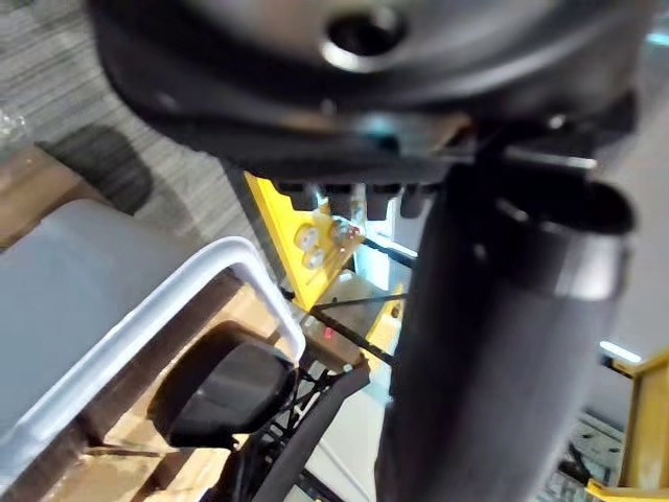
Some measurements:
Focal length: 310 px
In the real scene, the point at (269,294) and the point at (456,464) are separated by 18.5 in, point to point.
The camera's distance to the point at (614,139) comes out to 1.9 in.
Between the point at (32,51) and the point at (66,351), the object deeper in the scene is the point at (32,51).
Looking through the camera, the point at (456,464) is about 2.3 in away.
